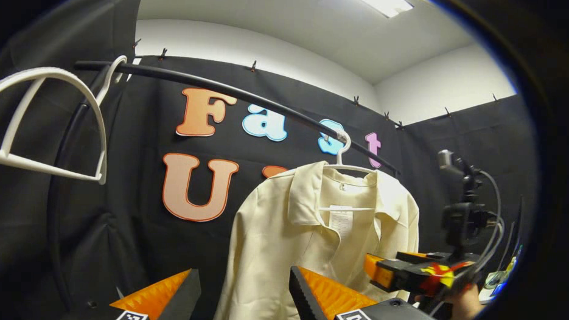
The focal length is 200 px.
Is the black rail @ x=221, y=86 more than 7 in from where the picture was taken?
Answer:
yes
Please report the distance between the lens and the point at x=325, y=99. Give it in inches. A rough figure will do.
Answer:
about 47 in
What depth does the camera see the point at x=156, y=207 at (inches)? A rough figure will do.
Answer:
about 26 in
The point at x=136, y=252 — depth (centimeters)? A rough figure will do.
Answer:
about 57 cm
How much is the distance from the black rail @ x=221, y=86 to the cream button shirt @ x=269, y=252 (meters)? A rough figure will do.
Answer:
about 0.33 m
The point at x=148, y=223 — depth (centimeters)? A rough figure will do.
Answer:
about 63 cm
